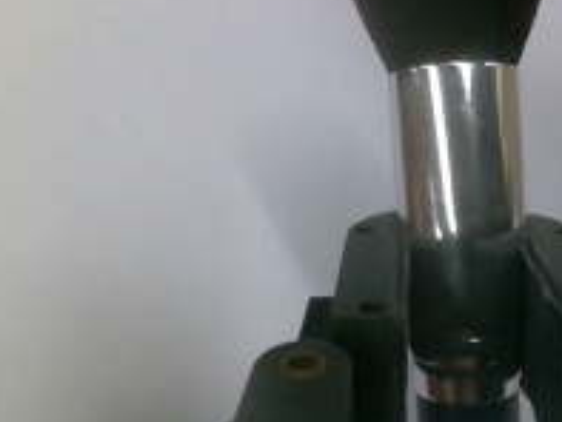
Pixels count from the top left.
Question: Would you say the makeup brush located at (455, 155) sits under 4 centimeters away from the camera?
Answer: No.

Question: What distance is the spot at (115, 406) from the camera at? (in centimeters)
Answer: Around 16.7 centimeters.

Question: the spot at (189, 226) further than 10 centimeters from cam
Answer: Yes.

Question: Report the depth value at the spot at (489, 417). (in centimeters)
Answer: Around 7.9 centimeters.

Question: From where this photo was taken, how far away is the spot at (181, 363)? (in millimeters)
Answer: Around 169 millimeters.

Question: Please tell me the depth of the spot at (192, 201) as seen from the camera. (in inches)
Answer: Around 7.6 inches.

